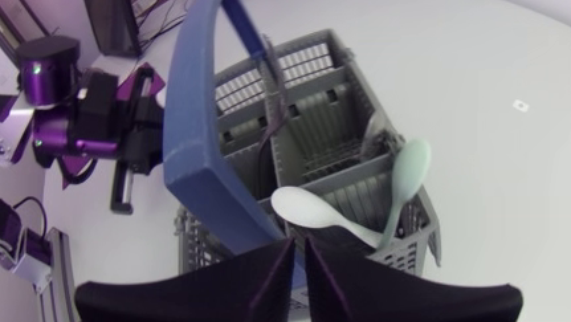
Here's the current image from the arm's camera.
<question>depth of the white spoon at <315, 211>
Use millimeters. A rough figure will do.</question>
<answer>196 mm</answer>
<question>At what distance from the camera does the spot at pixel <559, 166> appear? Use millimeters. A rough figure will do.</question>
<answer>210 mm</answer>
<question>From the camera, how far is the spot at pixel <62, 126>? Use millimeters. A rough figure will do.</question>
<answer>232 mm</answer>
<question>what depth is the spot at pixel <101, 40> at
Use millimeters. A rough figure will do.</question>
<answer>1061 mm</answer>
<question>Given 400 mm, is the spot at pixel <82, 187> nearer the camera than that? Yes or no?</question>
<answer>no</answer>
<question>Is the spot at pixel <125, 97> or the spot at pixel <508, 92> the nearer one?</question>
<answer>the spot at pixel <508, 92></answer>
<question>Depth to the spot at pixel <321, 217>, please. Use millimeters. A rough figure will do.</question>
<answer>196 mm</answer>
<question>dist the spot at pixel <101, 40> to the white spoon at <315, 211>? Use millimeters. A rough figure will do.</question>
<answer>1322 mm</answer>
